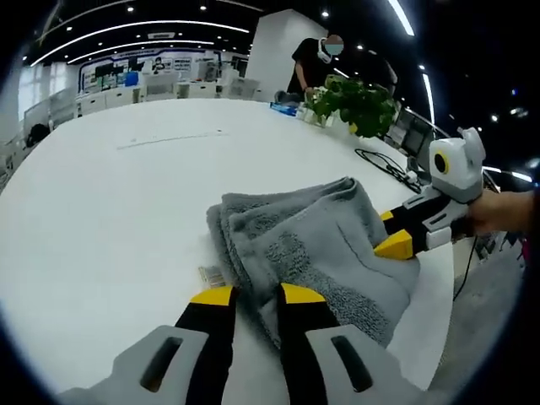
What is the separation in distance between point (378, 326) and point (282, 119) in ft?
2.41

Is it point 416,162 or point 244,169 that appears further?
point 416,162

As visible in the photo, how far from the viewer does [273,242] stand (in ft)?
0.42

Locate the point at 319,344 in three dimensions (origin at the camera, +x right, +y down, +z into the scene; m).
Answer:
(0.019, 0.051, 0.048)

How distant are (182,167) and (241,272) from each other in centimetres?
19.7

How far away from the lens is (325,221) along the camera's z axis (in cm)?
14.9

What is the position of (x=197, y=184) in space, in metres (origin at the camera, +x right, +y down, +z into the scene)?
(-0.089, -0.027, 0.219)

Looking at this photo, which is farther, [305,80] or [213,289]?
[305,80]

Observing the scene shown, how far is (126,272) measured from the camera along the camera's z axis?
4.25 inches

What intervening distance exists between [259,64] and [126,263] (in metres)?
3.75

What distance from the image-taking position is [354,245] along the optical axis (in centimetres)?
14.4

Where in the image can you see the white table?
(100,203)

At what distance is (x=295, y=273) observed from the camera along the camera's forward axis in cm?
12.0

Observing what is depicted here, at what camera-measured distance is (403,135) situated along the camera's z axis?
439.3cm

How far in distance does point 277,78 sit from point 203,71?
1419 mm

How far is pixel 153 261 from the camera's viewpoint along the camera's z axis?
0.12 m

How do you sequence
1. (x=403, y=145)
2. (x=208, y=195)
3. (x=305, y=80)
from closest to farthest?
1. (x=208, y=195)
2. (x=305, y=80)
3. (x=403, y=145)

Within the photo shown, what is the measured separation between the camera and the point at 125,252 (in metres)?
0.12

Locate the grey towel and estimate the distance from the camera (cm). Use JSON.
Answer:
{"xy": [312, 245], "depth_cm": 13.1}
